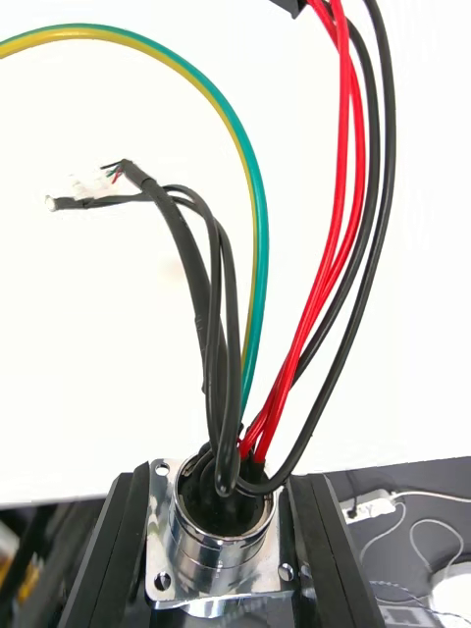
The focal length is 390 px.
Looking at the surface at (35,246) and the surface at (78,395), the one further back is the surface at (78,395).
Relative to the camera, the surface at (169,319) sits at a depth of 0.254 m.
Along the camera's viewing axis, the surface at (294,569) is 0.085 m out.
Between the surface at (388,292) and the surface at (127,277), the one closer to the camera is the surface at (388,292).
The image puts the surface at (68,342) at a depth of 0.300 m.
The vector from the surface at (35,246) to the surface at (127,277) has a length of 0.072 m.
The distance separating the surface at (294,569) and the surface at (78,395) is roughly 0.284 m.
